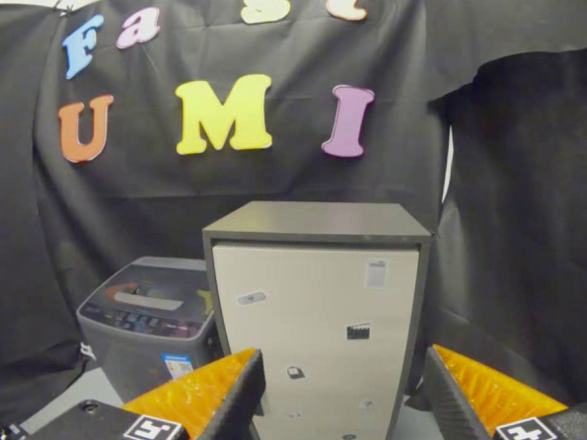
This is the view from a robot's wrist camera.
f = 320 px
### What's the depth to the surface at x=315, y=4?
94.8 centimetres

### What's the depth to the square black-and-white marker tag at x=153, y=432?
6.7 centimetres

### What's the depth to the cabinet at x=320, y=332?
54.8 centimetres

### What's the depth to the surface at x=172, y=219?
117.7 centimetres

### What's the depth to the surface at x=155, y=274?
81.8 centimetres

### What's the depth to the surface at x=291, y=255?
51.7 centimetres

